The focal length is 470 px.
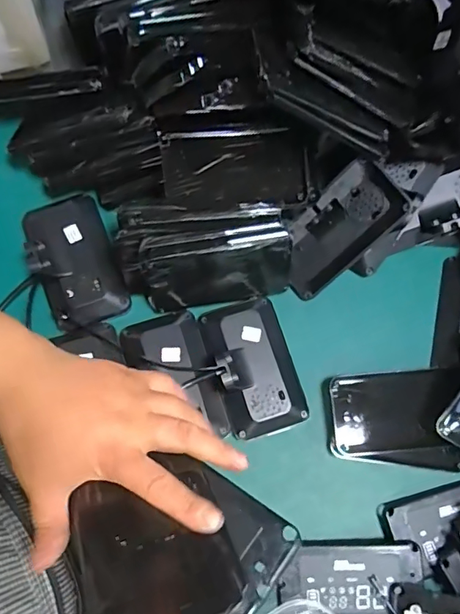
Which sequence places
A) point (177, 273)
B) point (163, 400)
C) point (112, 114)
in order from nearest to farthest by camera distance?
point (163, 400), point (112, 114), point (177, 273)

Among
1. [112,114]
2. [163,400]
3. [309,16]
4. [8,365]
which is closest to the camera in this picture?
[8,365]

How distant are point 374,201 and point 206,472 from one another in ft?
1.298

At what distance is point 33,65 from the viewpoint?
0.624 m

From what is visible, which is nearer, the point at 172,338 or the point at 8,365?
the point at 8,365

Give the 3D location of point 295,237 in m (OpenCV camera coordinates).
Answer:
(0.079, -0.080, 0.602)

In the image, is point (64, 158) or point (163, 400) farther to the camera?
point (64, 158)

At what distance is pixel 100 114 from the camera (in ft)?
1.833

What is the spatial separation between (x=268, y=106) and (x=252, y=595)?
0.473 meters

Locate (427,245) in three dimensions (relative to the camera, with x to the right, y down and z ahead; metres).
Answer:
(0.252, -0.073, 0.632)

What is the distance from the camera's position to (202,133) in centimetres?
55.0

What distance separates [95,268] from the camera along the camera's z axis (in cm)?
55.9

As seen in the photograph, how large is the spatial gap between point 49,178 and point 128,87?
136mm

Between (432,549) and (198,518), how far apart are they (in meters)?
0.364

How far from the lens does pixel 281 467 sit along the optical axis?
52.0 cm

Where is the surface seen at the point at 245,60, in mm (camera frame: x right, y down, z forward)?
(14, -240, 515)

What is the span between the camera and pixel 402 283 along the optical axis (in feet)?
2.099

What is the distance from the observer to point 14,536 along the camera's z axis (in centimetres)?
30.2

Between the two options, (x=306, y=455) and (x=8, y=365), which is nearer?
(x=8, y=365)

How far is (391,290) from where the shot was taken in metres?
0.642

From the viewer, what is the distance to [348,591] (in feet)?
1.545

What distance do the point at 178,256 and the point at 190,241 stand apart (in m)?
0.020

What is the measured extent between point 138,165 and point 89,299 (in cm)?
16.6
